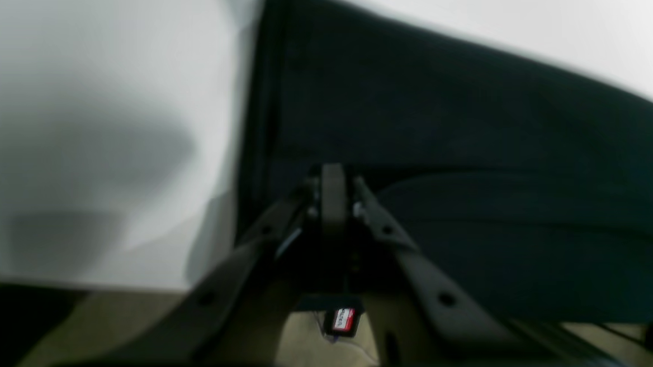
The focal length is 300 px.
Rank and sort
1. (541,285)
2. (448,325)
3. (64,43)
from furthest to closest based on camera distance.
(541,285) → (64,43) → (448,325)

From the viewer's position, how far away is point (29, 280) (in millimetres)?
158

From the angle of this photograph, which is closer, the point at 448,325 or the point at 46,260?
the point at 448,325

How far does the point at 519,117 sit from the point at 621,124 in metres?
0.087

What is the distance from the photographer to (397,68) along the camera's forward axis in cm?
18.6

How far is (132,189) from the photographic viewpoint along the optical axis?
162mm

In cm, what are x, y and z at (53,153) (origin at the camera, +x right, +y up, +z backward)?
(-13.8, 1.5, -15.4)

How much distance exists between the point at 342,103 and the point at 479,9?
0.342 feet

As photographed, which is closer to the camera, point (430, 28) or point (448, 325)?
point (448, 325)

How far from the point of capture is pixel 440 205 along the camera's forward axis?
0.192 metres

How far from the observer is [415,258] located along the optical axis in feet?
0.243

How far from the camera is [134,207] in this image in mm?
163

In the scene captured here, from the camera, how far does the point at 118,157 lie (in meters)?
0.159

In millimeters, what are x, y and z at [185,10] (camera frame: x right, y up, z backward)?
(-72, 88, -156)

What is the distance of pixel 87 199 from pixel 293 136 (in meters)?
0.113

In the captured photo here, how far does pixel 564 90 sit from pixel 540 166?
55 millimetres

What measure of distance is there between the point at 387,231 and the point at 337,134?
0.112 m

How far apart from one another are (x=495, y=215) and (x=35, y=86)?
26.9 cm

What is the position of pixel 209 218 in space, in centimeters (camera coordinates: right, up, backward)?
(-6.5, -2.0, -17.0)

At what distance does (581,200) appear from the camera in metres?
0.212

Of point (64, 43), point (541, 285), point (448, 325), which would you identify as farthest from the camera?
point (541, 285)

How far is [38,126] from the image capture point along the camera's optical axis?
151 mm
